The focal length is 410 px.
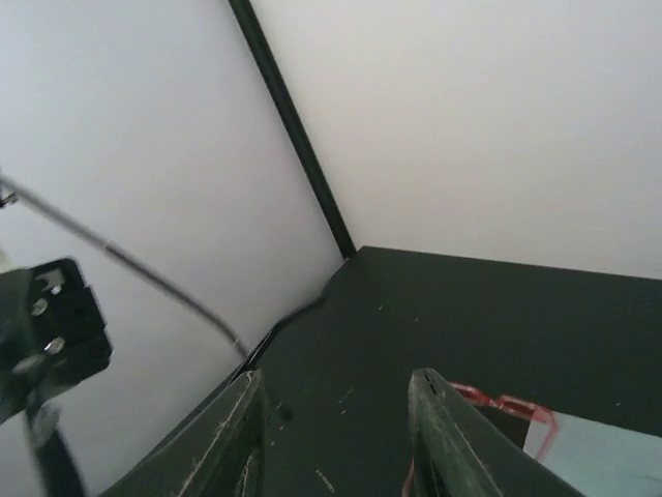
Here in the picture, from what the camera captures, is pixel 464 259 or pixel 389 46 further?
pixel 464 259

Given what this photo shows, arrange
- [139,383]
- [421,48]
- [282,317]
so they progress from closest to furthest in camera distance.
1. [421,48]
2. [139,383]
3. [282,317]

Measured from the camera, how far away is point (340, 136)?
0.808 m

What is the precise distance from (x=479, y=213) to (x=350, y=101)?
30.6cm

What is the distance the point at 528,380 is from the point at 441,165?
36.4 cm

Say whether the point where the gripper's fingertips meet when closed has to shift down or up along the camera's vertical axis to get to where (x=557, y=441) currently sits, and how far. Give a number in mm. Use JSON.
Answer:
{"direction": "down", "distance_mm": 179}

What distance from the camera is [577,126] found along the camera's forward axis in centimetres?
51.9

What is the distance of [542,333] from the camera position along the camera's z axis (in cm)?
57.3

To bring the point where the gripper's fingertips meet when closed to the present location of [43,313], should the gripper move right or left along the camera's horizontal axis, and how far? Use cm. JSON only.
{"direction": "left", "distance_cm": 15.1}

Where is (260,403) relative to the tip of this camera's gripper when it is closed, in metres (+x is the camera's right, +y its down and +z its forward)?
(-0.017, -0.001, -0.010)

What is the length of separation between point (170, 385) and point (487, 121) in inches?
27.26

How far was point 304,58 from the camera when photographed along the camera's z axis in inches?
29.32

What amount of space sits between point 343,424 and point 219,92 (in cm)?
61.1

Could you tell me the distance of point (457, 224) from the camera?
2.453 feet

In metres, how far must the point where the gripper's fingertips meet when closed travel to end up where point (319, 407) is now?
0.567

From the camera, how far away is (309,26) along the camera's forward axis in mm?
693

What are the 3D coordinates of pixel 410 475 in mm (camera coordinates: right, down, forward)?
(99, 269, 478)

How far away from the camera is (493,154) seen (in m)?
0.618

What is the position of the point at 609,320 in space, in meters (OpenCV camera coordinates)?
(0.387, 0.096, 0.547)

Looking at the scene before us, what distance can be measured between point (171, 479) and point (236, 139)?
31.00 inches

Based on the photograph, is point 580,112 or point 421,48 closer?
point 580,112

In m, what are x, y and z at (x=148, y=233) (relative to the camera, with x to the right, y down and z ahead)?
(-0.304, -0.028, 0.688)

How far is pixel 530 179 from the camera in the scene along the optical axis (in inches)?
23.75

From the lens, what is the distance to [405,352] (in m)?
0.647

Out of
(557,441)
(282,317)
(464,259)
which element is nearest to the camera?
(557,441)

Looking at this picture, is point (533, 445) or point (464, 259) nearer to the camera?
point (533, 445)

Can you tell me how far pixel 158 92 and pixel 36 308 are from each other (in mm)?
574
